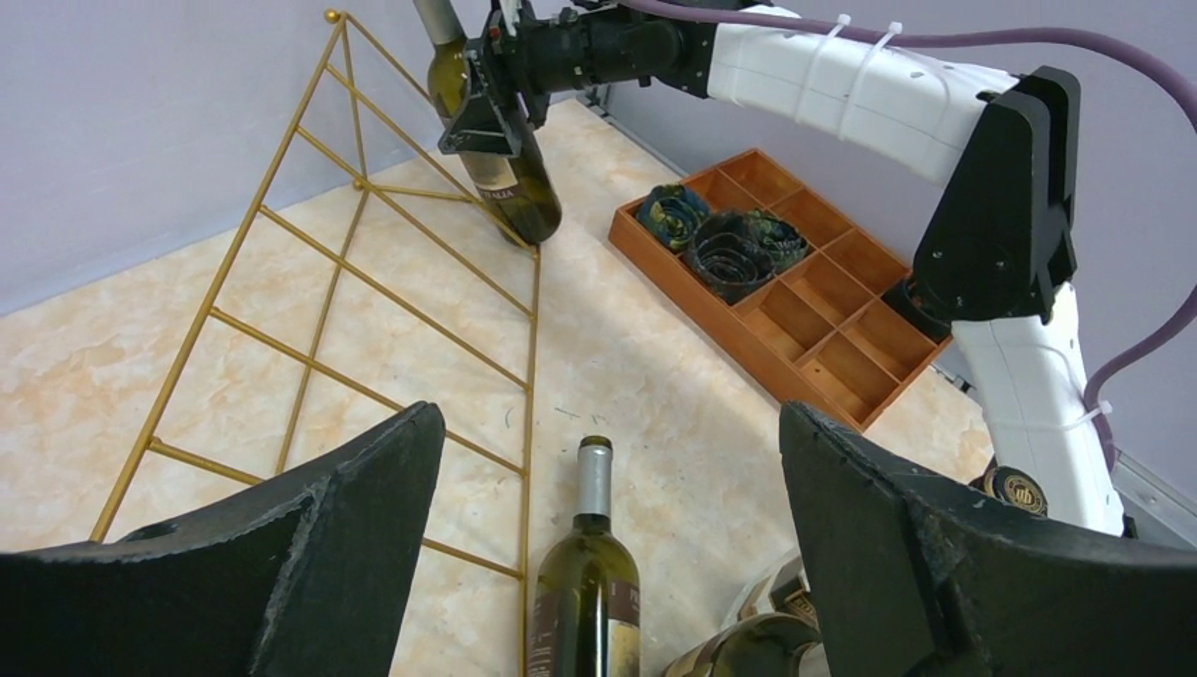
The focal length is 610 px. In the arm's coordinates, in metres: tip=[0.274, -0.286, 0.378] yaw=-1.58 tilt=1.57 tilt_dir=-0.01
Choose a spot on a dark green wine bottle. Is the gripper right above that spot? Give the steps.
Dark green wine bottle: at (587, 581)
Spot straight below the gripper: below the picture
Offset right in the picture ≈ 0.041 m
Offset up in the picture ≈ 0.057 m
Picture right, in the arm's axes = (cos(yaw), sin(yaw)) = (cos(-1.58), sin(-1.58)) = (-0.009, -1.000)
Picture up, in the arm's axes = (-sin(yaw), cos(yaw)) = (1.000, -0.009)
Move = offset right × picture right + offset up × picture up = 0.041 × (-0.009, -1.000) + 0.057 × (1.000, -0.009) = (0.057, -0.042) m
Target = tip + move = (0.274, -0.286) + (0.057, -0.042) = (0.331, -0.328) m
Length of the move = √(0.057² + (-0.042)²) = 0.071 m
Lined up (within 0.02 m)? 0.071 ≥ 0.02, so no
